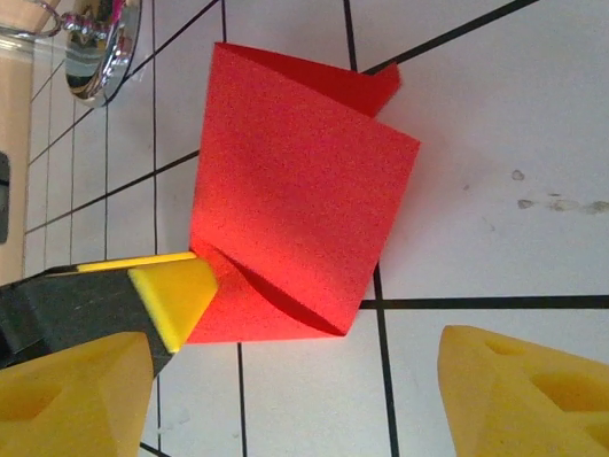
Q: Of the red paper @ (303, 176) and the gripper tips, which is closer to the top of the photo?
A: The red paper @ (303, 176) is closer to the top edge than the gripper tips.
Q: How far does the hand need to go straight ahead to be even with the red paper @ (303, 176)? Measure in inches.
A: About 4.0in, forward only.
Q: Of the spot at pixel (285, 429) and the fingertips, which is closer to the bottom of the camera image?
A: The spot at pixel (285, 429) is closer to the bottom edge than the fingertips.
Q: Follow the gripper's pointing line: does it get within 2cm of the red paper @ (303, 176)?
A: Yes
